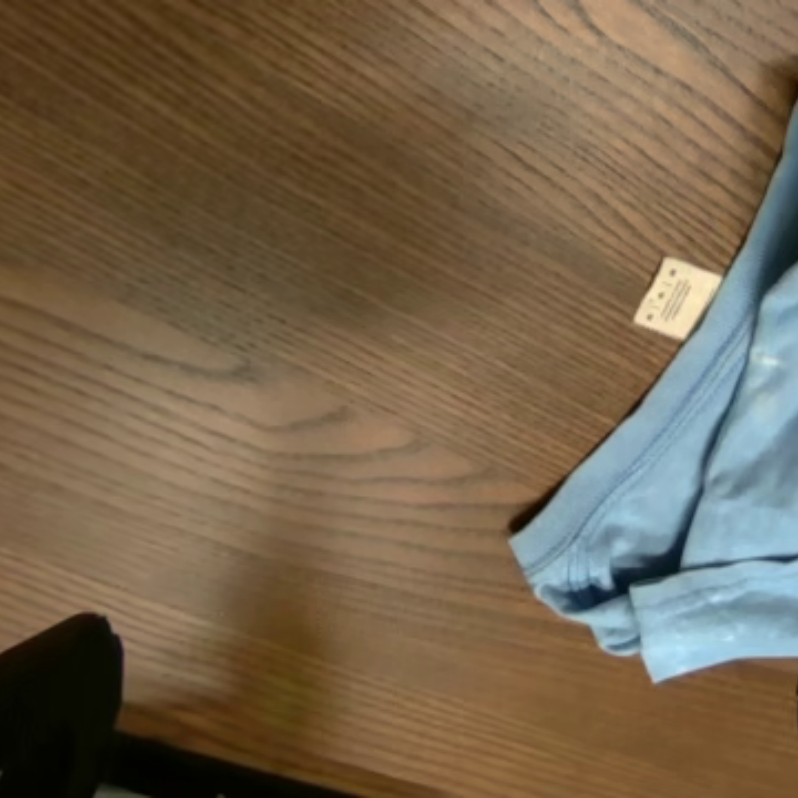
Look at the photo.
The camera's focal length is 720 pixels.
Question: What side-to-side motion aligns the claw with the white neck tag?
Answer: Right 7.7 centimetres.

Question: What distance along the pointing axis separates the jaws from the white neck tag?
Answer: 17.8 centimetres.

